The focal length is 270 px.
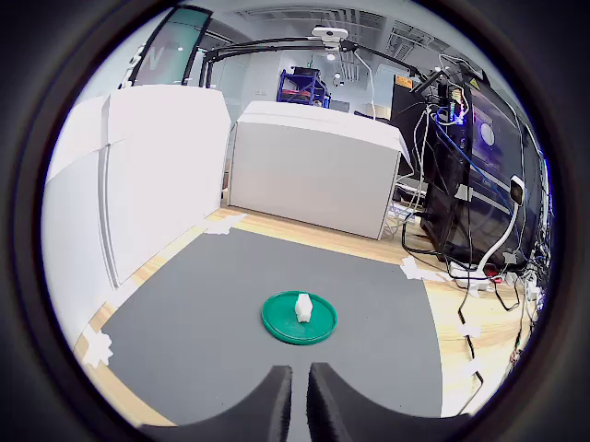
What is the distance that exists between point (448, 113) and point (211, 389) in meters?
0.677

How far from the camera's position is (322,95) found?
13.981ft

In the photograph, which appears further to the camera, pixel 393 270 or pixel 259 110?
pixel 259 110

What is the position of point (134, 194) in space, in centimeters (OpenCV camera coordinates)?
(-21.6, -4.5, 27.0)

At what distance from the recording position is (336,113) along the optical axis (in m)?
0.490

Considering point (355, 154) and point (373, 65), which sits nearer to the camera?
point (355, 154)

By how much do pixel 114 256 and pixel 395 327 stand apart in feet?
1.215

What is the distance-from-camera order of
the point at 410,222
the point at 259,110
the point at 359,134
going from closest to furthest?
the point at 359,134
the point at 259,110
the point at 410,222

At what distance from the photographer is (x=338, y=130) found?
0.465m

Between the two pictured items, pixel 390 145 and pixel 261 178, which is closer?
pixel 390 145

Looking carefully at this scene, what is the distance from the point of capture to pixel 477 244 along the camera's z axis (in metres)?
0.439

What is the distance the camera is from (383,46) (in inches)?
105.87

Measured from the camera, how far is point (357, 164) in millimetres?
474

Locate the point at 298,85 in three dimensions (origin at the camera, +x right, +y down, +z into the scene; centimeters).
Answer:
(0.8, -255.2, 394.6)

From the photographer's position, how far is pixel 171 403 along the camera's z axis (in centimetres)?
13.0

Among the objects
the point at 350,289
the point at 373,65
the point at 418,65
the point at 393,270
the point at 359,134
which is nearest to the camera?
the point at 350,289

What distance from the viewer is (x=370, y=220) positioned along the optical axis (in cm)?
51.4

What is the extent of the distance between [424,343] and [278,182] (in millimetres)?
416

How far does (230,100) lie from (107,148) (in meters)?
3.951

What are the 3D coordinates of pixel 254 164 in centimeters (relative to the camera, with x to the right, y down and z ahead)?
(-8.8, -13.3, 52.5)

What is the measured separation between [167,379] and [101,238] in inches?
7.09

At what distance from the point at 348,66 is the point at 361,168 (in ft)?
16.755

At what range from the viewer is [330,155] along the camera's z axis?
479mm
